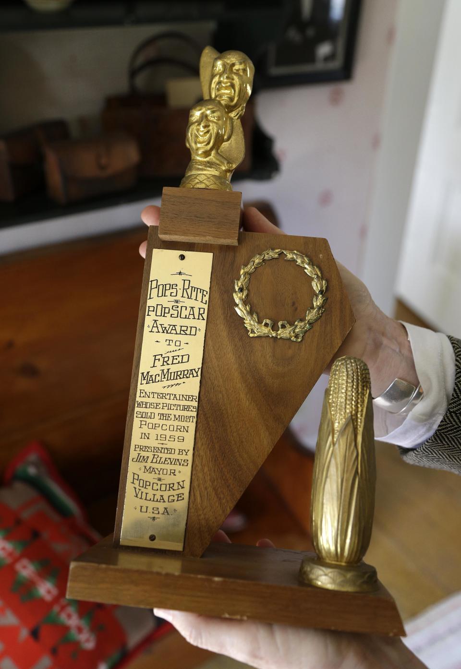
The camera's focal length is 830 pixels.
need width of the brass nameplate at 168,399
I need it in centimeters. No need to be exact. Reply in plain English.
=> Side to side, the width of the brass nameplate at 168,399 is about 4 cm.
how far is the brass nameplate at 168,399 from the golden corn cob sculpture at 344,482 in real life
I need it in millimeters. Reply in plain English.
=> Measured point to point, the golden corn cob sculpture at 344,482 and the brass nameplate at 168,399 are 126 mm apart.
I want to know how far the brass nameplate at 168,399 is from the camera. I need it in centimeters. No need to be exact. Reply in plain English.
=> In this image, the depth of the brass nameplate at 168,399 is roughly 52 cm.
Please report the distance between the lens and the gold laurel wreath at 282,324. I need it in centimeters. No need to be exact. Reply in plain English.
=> Seen from the camera, the gold laurel wreath at 282,324 lies at a depth of 52 cm.
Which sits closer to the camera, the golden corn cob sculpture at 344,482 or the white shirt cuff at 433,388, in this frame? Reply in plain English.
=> Of the two, the golden corn cob sculpture at 344,482 and the white shirt cuff at 433,388, the one nearest the camera is the golden corn cob sculpture.
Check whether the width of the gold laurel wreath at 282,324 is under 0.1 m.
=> yes
